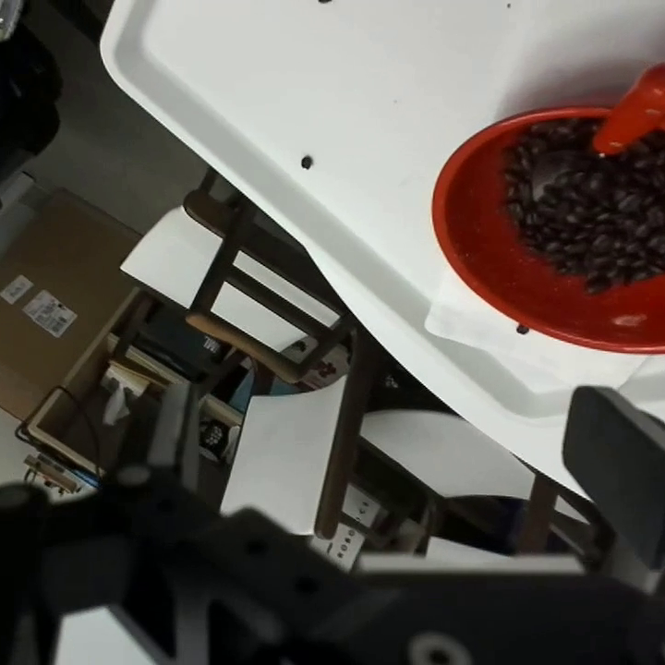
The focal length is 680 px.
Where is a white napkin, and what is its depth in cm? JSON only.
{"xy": [465, 321], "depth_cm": 48.9}
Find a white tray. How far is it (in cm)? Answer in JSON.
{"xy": [358, 84], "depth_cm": 40.3}
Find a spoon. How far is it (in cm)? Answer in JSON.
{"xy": [662, 93], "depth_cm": 25.2}
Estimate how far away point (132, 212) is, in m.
2.015
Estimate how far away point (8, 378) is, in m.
1.875
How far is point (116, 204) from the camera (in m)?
2.018
